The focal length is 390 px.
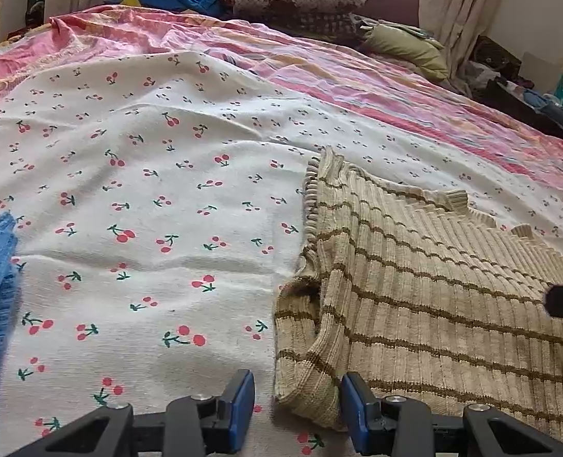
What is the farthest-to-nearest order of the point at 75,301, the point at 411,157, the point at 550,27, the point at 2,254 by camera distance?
the point at 550,27
the point at 411,157
the point at 75,301
the point at 2,254

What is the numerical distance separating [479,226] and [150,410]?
0.317m

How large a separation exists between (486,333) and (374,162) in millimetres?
258

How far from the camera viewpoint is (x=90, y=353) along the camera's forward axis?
14.8cm

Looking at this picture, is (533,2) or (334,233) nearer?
(334,233)

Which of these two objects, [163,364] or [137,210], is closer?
[163,364]

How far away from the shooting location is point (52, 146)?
286 mm

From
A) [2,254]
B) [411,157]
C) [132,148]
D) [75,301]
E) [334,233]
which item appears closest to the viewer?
[2,254]

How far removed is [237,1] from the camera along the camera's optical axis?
1.354 meters

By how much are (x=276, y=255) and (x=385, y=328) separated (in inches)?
3.27

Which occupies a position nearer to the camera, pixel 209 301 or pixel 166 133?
pixel 209 301

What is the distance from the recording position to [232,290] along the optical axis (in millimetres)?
198

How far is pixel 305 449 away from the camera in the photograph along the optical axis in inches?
5.67

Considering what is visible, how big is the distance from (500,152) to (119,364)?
28.98 inches

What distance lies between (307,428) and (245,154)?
0.244 meters

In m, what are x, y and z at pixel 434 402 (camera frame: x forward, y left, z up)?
(0.159, -0.074, -0.081)

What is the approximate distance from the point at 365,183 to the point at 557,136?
150.1 cm

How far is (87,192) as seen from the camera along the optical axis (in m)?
0.246

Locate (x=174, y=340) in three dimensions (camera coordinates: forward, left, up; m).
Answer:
(0.160, 0.048, -0.048)

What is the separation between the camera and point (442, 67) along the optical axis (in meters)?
1.488

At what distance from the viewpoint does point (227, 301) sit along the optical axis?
19.0 centimetres

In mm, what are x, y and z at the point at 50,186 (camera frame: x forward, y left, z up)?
(244, 167, 37)

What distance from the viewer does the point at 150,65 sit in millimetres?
415
